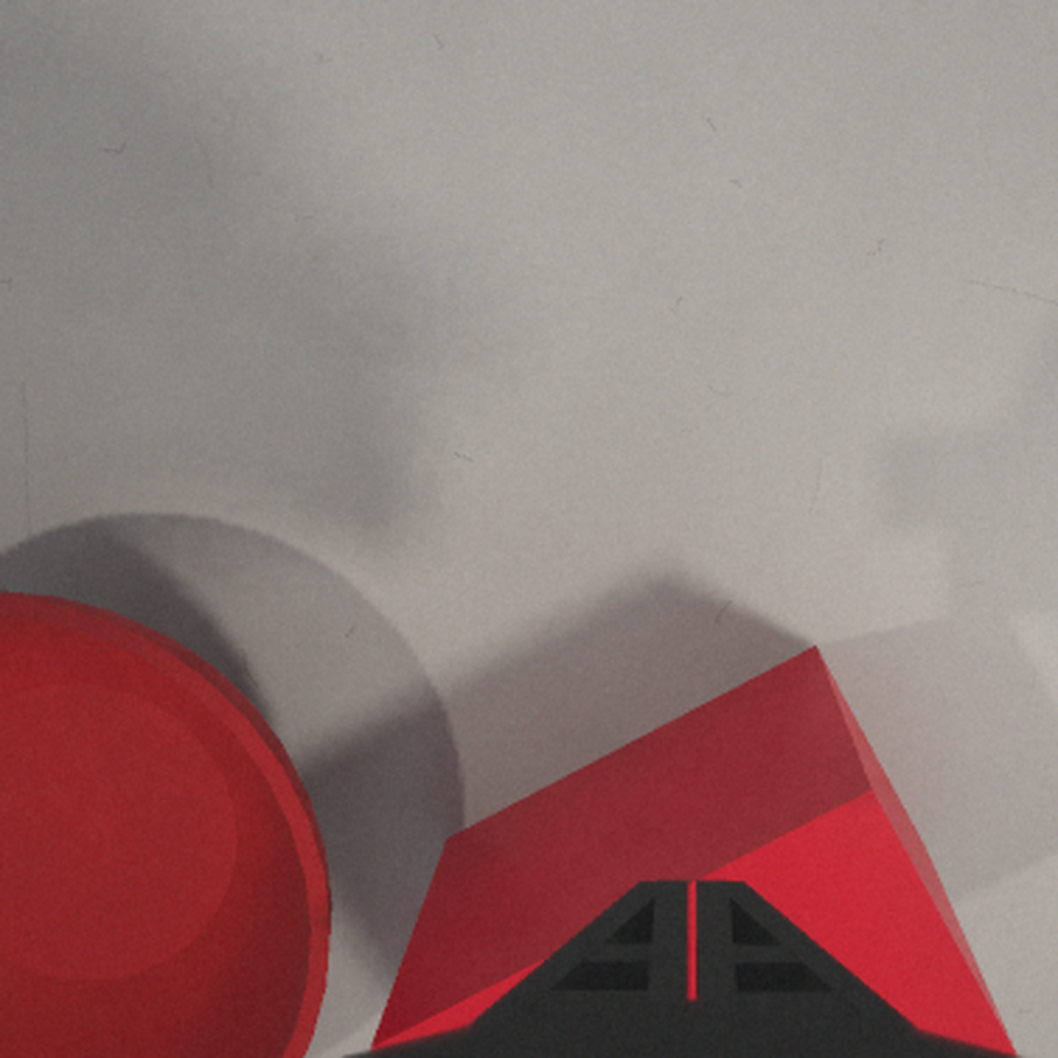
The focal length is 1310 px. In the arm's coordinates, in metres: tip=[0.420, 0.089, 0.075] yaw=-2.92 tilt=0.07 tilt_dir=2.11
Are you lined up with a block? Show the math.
Block: at (691, 818)
Going straight down, the gripper lands at: (679, 644)
Offset right in the image ~ 0.001 m
Offset up in the image ~ -0.012 m
Image right, in the arm's axes = (cos(yaw), sin(yaw)) = (cos(-2.92), sin(-2.92)) = (-0.976, -0.220)
Image up, in the arm's axes = (-sin(yaw), cos(yaw)) = (0.220, -0.976)
Move = offset right * image right + offset up * image up = 0.001 * (-0.976, -0.220) + (-0.012) * (0.220, -0.976) = (-0.004, 0.011) m
Goal = tip + move = (0.420, 0.089) + (-0.004, 0.011) = (0.416, 0.100) m
Length of the move = sqrt((-0.004)**2 + 0.011**2) = 0.012 m
Lined up (within 0.02 m)? 0.012 < 0.02, so yes
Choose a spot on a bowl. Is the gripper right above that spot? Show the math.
Bowl: at (29, 848)
Going straight down, the gripper lands at: (679, 644)
Offset right in the image ~ -0.116 m
Offset up in the image ~ -0.035 m
Image right, in the arm's axes = (cos(yaw), sin(yaw)) = (cos(-2.92), sin(-2.92)) = (-0.976, -0.220)
Image up, in the arm's axes = (-sin(yaw), cos(yaw)) = (0.220, -0.976)
Move = offset right * image right + offset up * image up = -0.116 * (-0.976, -0.220) + (-0.035) * (0.220, -0.976) = (0.106, 0.060) m
Goal = tip + move = (0.420, 0.089) + (0.106, 0.060) = (0.526, 0.149) m
Length of the move = sqrt(0.106**2 + 0.060**2) = 0.122 m
Lined up (within 0.02 m)? 0.122 >= 0.02, so no
